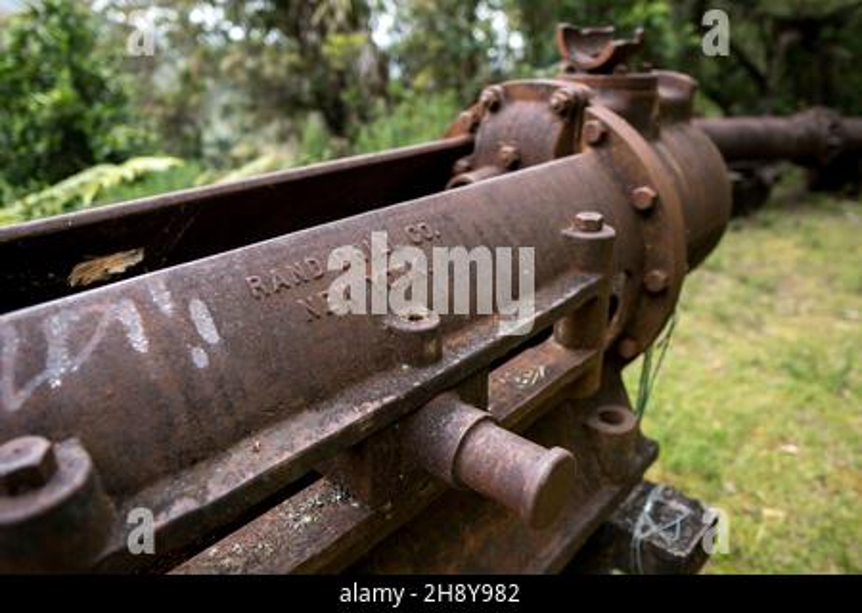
The circular end cap — real length (inches)? Round it.

Approximately 3 in.

depth of the protruding metal rod
[inches] Round it.

Approximately 31 in.

